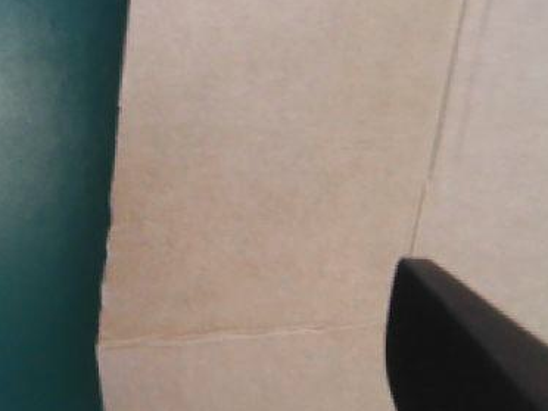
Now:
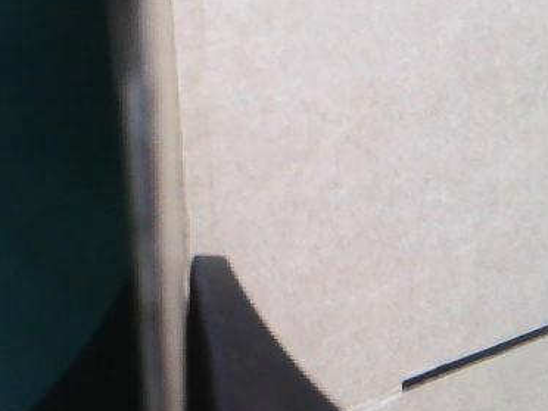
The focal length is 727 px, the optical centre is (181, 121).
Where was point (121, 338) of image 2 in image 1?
on the gripper
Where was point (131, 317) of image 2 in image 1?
on the gripper
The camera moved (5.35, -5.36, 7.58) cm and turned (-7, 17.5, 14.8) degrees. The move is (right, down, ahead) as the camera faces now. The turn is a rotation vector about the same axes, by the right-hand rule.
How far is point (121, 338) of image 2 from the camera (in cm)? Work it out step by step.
Match in image 1: it moves with the camera, so can't triangulate
Depth by eye ≈ 9.0 cm
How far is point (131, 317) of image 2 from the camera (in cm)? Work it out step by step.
Match in image 1: it moves with the camera, so can't triangulate
Depth by eye ≈ 9.6 cm
